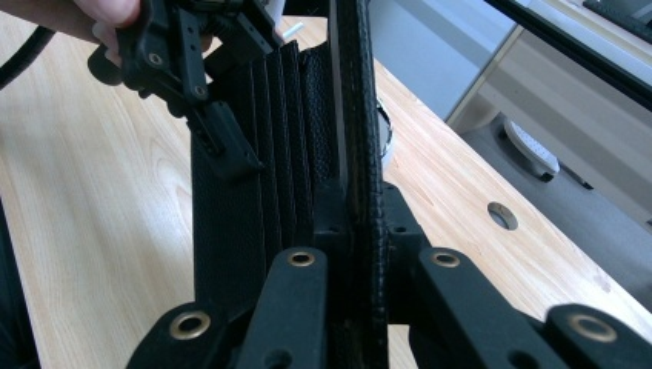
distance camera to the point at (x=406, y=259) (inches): 3.1
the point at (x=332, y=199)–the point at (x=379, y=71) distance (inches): 23.7
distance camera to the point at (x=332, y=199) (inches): 3.9
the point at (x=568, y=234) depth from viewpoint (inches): 57.3
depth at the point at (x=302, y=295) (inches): 2.4
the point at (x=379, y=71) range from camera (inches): 25.5
